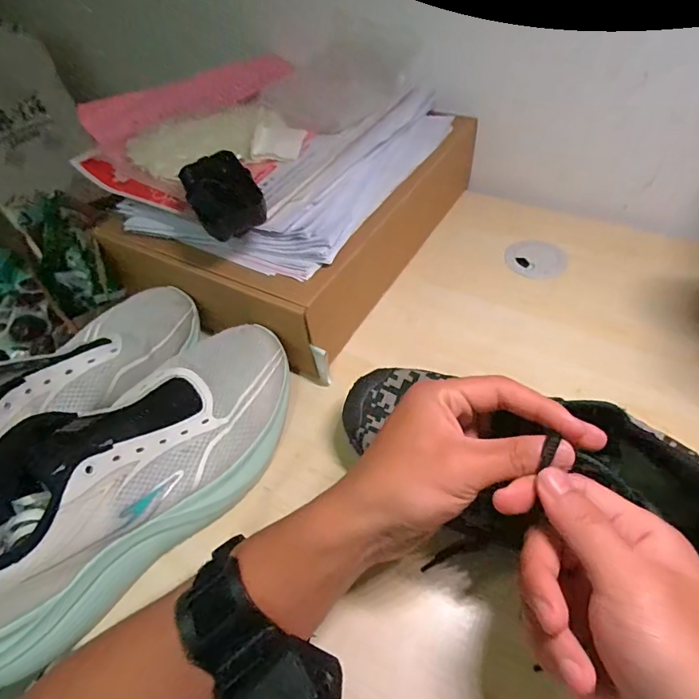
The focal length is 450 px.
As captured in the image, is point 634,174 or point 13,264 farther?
point 13,264

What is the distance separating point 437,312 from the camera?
0.437 m

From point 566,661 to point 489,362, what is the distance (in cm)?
25.8

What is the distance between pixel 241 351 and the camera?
0.355 meters

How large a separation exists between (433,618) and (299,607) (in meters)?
0.105

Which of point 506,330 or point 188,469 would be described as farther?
point 506,330

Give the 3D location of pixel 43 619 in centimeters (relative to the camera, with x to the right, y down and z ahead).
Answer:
(-17.6, 15.5, 25.9)

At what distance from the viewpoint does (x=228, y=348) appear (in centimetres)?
35.5

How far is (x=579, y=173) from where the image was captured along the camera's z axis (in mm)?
522

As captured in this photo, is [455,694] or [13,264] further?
[13,264]

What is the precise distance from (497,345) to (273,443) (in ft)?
0.727

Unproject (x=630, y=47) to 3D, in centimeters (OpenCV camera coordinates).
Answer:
(26.8, -28.8, 43.0)

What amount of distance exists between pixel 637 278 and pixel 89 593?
0.541 m

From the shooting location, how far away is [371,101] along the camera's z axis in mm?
485

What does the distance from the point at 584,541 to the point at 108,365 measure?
1.099 ft

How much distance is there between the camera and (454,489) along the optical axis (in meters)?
0.219

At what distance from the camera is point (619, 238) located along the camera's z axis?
0.507 meters

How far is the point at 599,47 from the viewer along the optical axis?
446 mm

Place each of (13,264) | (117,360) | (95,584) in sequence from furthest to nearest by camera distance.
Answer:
1. (13,264)
2. (117,360)
3. (95,584)

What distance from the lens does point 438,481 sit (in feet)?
0.715

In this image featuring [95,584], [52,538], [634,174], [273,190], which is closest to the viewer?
[52,538]

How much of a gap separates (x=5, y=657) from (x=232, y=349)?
8.86 inches

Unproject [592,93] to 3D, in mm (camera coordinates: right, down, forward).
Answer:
(254, -267, 471)
